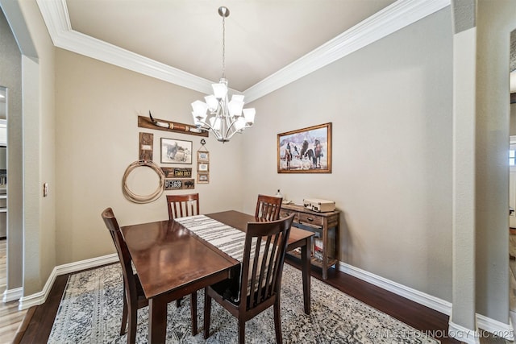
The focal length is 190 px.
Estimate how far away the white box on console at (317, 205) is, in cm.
237.1
